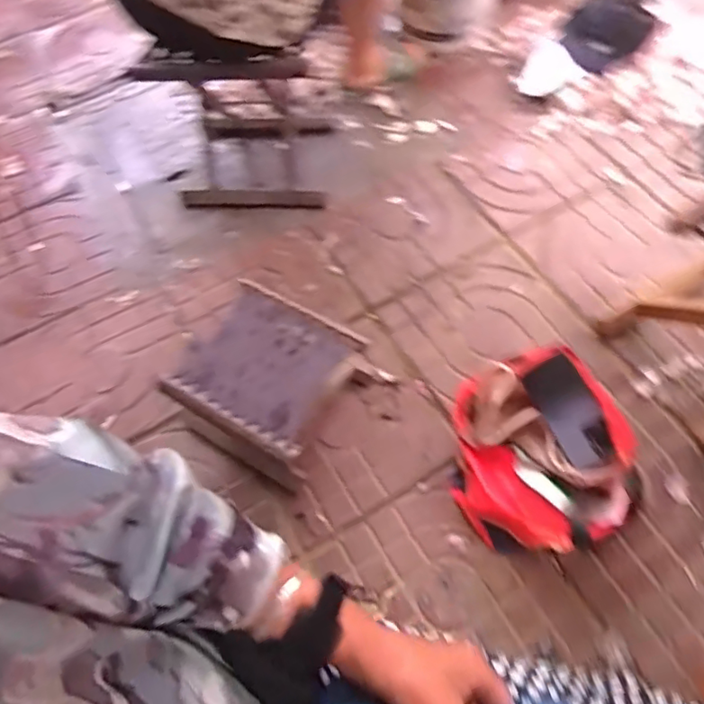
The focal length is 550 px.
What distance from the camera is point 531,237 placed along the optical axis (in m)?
1.107

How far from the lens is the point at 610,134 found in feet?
3.995

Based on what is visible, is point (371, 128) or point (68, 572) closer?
point (68, 572)

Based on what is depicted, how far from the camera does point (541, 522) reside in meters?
0.766

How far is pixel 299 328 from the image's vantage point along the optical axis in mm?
863

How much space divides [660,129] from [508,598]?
1040 mm

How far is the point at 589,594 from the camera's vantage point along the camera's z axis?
840 mm

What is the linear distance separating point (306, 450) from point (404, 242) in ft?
1.544

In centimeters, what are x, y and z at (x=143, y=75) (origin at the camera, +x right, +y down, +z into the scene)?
(-36.5, -48.4, 95.6)

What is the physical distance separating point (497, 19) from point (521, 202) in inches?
23.34

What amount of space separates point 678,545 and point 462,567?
337mm

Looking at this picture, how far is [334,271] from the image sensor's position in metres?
1.085

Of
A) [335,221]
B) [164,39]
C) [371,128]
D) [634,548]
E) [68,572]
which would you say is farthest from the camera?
[371,128]

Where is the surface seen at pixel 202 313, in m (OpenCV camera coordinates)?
(-0.288, -0.073, 1.049)

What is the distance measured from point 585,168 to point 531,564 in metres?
0.840

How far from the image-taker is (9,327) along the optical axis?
1.062 m

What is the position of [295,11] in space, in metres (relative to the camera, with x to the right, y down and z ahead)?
(-0.088, -0.535, 0.858)

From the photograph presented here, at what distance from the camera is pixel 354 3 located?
54.68 inches

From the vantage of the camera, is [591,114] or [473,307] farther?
[591,114]

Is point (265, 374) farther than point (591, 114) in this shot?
No

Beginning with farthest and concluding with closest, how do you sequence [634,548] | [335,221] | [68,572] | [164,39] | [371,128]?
[371,128] > [335,221] > [164,39] > [634,548] > [68,572]

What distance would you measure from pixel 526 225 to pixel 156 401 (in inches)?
31.47

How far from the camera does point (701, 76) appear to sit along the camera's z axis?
1236mm
